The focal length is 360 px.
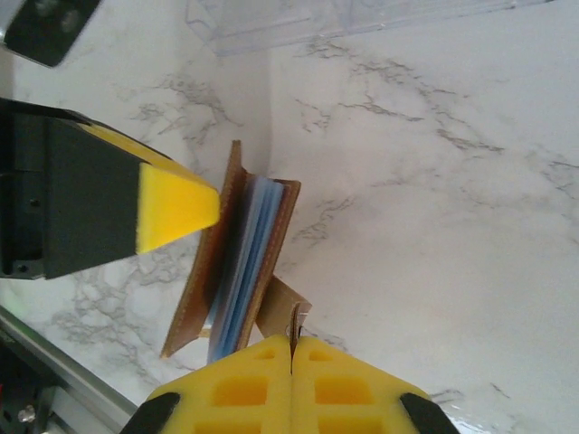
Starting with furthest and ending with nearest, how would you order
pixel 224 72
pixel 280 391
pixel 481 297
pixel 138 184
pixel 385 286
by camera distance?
1. pixel 224 72
2. pixel 385 286
3. pixel 481 297
4. pixel 138 184
5. pixel 280 391

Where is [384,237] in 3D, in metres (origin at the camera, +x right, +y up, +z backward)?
(0.048, -0.009, -0.179)

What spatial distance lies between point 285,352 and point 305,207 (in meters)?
0.13

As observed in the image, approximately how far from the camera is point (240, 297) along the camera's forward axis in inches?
5.81

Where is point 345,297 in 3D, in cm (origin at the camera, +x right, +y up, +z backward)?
(2.9, -4.0, -18.6)

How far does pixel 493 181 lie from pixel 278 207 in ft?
0.32

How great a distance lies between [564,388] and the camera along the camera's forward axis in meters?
0.14

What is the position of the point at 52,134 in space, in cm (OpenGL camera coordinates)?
(-8.2, 3.0, -12.2)

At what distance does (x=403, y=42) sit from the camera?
18.4 cm

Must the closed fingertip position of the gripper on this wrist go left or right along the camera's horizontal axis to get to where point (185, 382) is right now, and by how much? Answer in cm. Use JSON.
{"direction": "left", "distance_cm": 2.0}

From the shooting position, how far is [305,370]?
7.2 centimetres

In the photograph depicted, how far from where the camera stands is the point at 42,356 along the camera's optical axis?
0.32 m

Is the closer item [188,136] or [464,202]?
[464,202]

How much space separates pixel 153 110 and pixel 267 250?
19.3 centimetres

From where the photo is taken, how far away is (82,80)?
333mm

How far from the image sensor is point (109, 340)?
0.28m

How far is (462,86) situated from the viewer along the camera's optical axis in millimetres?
168

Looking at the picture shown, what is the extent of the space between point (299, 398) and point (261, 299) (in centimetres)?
8.1

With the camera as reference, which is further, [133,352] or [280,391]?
[133,352]

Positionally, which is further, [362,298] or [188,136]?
[188,136]

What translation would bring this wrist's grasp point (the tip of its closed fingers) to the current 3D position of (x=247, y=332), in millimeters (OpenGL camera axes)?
(-18, -9, -51)

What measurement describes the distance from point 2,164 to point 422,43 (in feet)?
0.62

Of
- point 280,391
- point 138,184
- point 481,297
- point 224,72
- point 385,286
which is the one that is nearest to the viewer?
point 280,391

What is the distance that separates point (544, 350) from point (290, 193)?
0.394 ft

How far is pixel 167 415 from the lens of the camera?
0.06 m

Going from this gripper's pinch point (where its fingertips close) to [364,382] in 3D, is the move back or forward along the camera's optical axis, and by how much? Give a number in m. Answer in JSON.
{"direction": "back", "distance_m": 0.025}

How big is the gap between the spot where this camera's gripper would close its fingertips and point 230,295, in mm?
63
